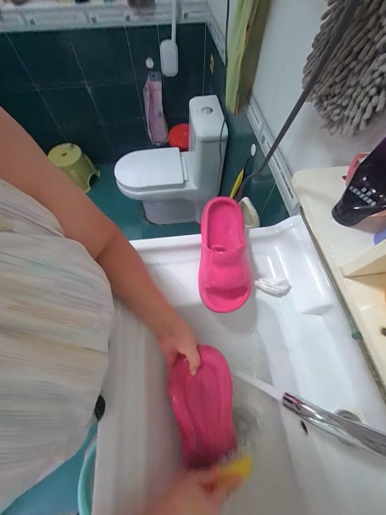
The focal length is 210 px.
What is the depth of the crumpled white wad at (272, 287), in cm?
44.3
